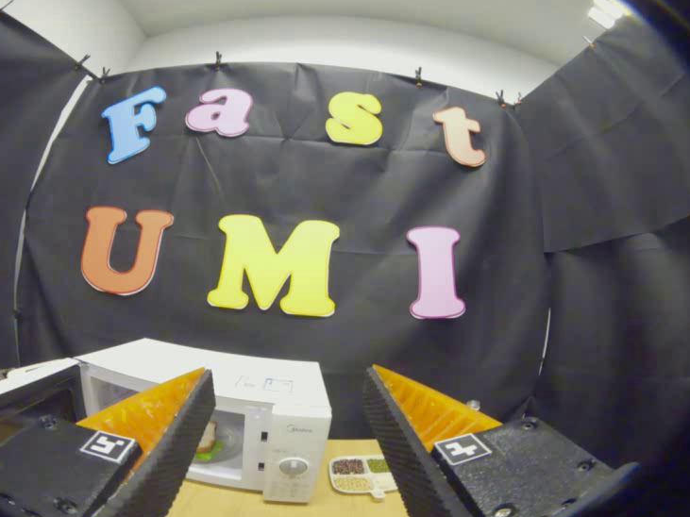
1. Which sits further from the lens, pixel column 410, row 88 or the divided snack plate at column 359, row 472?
Pixel column 410, row 88.
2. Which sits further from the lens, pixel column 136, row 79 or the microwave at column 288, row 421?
Pixel column 136, row 79.
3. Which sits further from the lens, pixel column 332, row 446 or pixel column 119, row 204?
Pixel column 119, row 204.
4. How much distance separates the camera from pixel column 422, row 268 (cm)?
84.5 cm.
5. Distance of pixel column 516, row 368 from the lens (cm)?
78.8 cm.
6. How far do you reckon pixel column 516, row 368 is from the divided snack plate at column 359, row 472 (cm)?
61.4 cm.
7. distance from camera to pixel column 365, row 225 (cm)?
86.2 cm.
